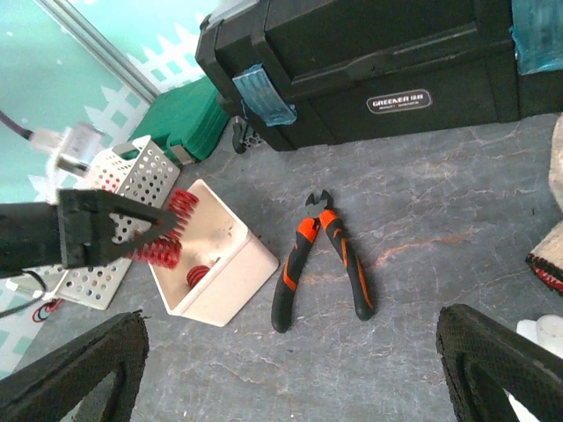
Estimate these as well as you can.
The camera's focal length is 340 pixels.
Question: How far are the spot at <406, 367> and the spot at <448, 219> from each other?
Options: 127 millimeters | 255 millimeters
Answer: 127 millimeters

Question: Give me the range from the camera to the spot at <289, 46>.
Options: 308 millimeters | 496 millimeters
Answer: 308 millimeters

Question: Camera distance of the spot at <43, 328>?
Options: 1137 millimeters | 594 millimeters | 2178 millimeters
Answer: 594 millimeters

